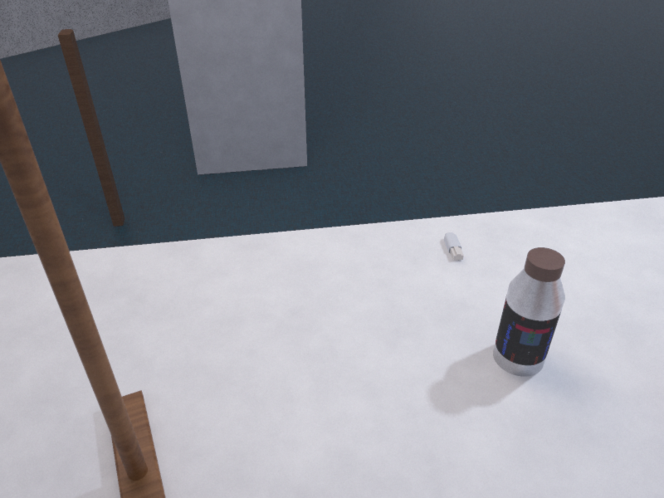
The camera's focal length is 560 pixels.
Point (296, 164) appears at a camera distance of 2.166 m.
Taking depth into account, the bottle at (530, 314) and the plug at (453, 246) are 0.195 m apart.
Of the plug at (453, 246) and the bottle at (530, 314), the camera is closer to the bottle.
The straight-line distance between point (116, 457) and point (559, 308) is 0.377 m.
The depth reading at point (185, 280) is 0.629 m.
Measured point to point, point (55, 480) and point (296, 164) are 1.800 m apart.
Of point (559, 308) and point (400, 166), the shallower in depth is point (559, 308).
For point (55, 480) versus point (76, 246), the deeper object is point (76, 246).
